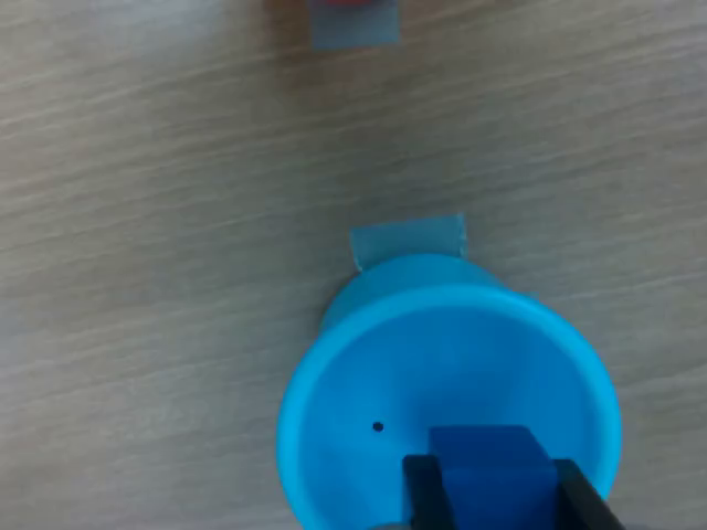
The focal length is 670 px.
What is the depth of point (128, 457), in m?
0.28
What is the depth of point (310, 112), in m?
0.25
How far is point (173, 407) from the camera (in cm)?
27.5
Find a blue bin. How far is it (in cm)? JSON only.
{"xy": [428, 345], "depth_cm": 26.1}
